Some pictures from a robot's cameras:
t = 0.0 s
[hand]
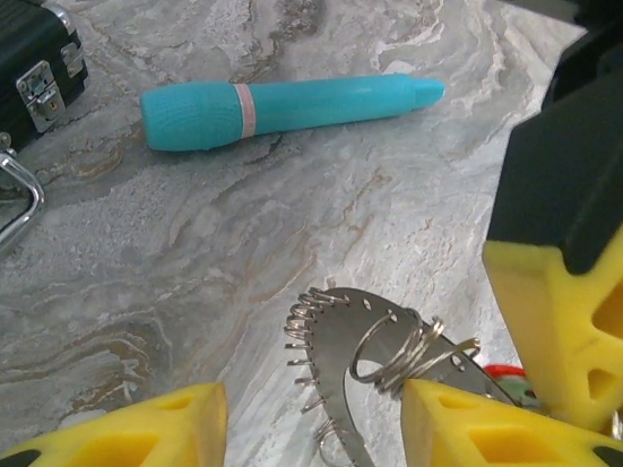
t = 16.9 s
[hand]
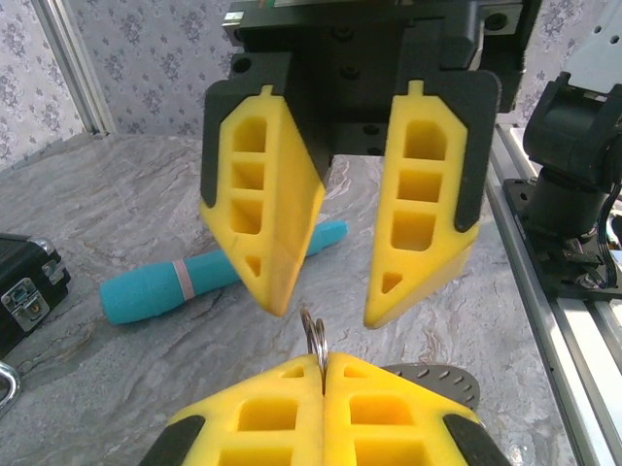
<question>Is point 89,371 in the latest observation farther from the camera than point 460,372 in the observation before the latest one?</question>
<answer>yep</answer>
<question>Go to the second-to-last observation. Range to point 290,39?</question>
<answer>0.401 metres</answer>
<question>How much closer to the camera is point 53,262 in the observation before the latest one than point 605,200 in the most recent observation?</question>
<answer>0.113 metres</answer>
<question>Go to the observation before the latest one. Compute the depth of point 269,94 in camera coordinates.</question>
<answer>0.303 metres</answer>
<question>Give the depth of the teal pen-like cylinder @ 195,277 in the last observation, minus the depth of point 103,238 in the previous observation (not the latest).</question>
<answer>0.067 metres</answer>
